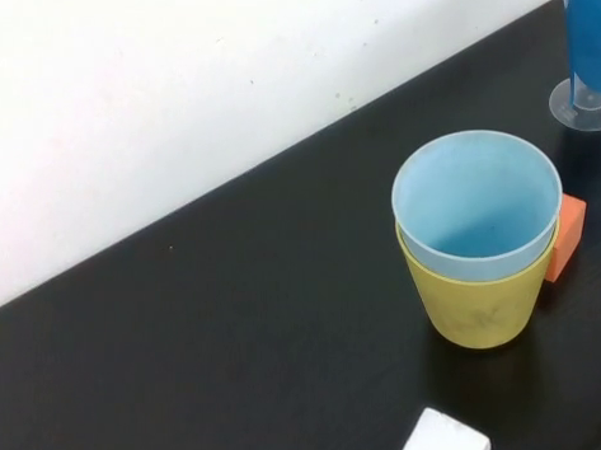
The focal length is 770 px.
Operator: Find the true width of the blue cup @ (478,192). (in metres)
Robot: 0.077 metres
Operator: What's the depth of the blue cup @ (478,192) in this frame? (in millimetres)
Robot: 390 millimetres
